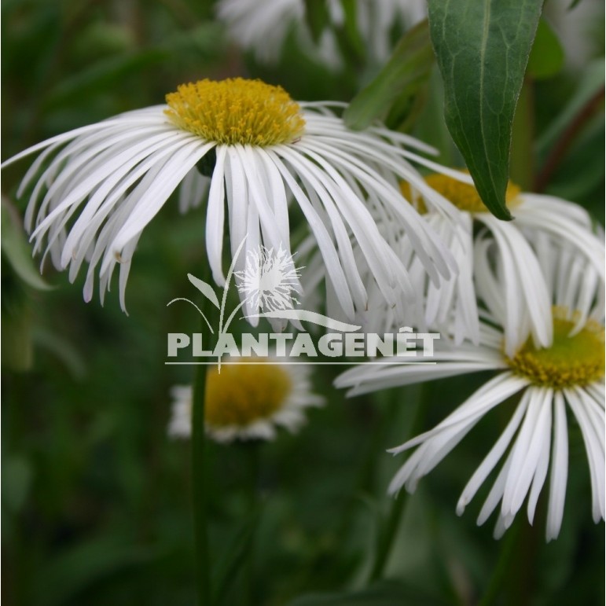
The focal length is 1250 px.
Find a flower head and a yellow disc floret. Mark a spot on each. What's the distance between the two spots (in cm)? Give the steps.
Flower head: at (243, 181), depth ≈ 13.7 cm
Yellow disc floret: at (236, 112), depth ≈ 14.8 cm
Offset across the image ≈ 0.9 cm
Depth offset = 14.8 − 13.7 = 1.1 cm
Straight-line distance = √(offset across the image² + depth offset²) = √(0.9² + 1.1²) = 1.4 cm
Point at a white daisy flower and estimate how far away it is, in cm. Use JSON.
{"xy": [248, 402], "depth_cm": 19.7}
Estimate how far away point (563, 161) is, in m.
0.204
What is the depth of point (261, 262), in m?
0.133
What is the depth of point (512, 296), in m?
0.154
